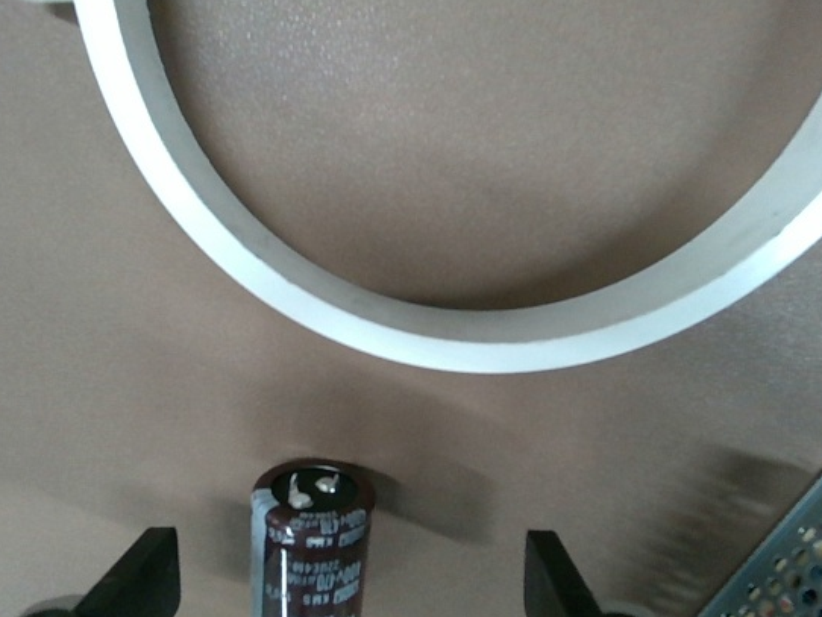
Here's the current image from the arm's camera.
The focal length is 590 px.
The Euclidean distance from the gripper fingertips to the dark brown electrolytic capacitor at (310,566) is 3.0 centimetres.
